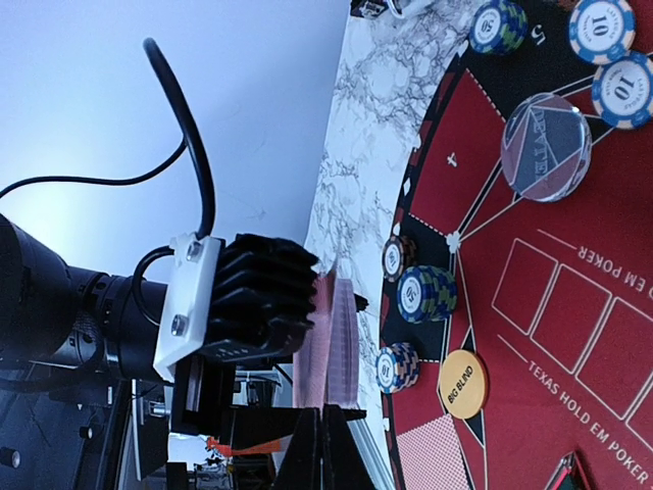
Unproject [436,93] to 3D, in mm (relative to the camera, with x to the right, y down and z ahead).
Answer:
(101, -127, 272)

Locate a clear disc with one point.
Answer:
(545, 145)

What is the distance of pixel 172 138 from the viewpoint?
586mm

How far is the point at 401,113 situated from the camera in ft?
1.099

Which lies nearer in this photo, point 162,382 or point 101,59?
point 162,382

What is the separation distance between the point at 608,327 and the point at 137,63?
0.690 m

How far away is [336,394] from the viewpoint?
0.470 ft

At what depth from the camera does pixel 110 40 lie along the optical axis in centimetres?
47.6

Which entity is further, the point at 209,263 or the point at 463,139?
the point at 463,139

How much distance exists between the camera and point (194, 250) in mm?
108

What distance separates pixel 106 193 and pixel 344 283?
626 millimetres

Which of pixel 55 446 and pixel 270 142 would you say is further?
pixel 55 446

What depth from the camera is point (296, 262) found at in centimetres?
10.3

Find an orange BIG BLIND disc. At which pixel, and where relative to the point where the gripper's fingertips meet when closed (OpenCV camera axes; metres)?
[463,384], offset (0.096, 0.043, 0.115)

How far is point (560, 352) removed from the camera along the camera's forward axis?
0.473 feet

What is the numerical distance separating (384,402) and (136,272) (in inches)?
10.38

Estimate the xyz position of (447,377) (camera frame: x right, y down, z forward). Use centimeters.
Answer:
(9.2, 9.6, 22.7)

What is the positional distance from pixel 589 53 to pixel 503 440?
0.216m

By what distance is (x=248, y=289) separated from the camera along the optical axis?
0.093 metres
